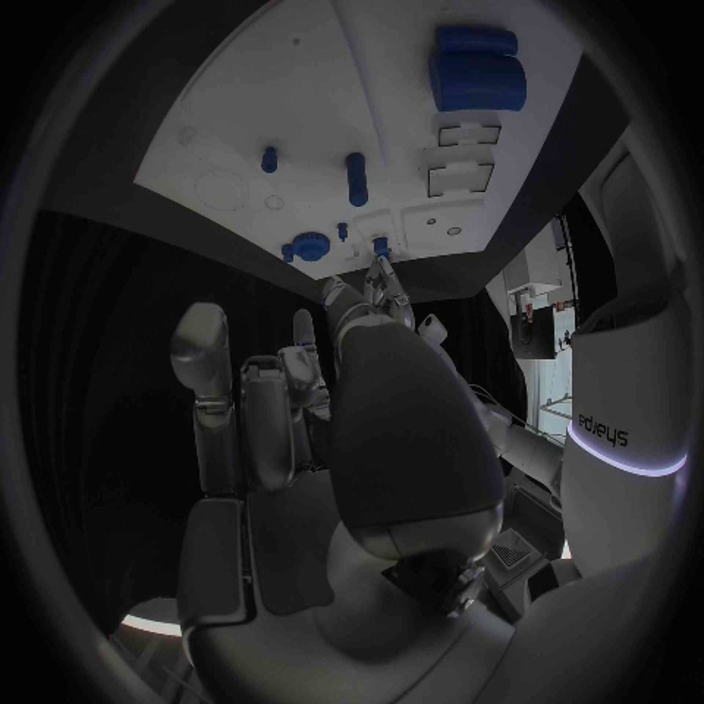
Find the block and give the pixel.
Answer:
(477,66)

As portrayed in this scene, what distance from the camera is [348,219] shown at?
0.774 feet

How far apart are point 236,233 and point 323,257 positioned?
0.155m

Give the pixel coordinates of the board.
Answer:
(294,88)

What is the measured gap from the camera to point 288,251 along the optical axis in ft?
0.911

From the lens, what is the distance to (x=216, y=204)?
165mm

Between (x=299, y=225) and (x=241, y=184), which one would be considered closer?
(x=241, y=184)

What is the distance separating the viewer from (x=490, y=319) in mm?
1326

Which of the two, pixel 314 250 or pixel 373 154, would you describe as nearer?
pixel 373 154

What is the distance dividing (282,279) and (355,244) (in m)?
0.195

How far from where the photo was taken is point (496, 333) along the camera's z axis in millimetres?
1346

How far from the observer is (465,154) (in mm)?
120

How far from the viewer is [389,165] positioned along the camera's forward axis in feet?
0.510

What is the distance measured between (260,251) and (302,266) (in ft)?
0.302

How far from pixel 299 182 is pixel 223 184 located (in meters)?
0.078

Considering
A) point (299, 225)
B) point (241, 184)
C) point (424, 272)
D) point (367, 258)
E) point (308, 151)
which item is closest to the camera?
point (308, 151)

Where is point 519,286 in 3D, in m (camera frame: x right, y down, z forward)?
(1.273, -0.373, 1.072)

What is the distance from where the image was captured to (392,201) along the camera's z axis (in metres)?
0.206

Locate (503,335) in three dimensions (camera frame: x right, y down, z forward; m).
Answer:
(1.344, -0.102, 1.352)
